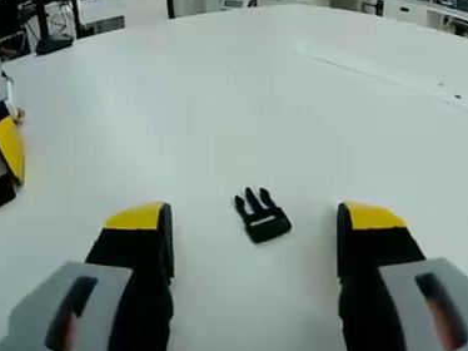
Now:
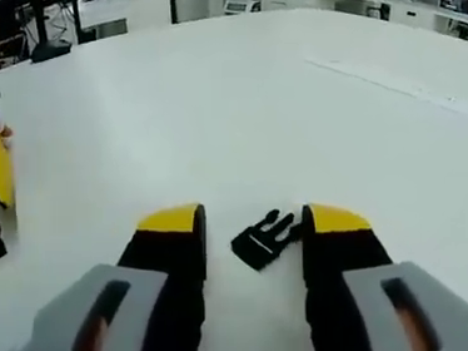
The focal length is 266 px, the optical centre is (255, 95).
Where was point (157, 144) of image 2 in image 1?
[150, 119]
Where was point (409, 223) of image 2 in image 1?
[357, 182]
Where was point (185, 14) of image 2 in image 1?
[182, 10]
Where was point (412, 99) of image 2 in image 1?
[381, 85]
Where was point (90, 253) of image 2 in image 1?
[92, 199]
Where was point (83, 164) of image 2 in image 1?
[88, 136]
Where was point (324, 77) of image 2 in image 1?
[301, 66]
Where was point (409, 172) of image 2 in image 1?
[364, 143]
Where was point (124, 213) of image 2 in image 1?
[121, 169]
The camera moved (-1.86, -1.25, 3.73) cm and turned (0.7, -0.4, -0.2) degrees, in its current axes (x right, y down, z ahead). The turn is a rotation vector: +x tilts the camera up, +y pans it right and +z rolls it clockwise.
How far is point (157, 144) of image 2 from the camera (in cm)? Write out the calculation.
In image 1: (150, 119)
Lens distortion: too large to triangulate
Estimated depth ≈ 18.3 cm
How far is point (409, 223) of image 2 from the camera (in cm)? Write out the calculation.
In image 1: (357, 182)
Lens distortion: too large to triangulate
Estimated depth ≈ 11.4 cm
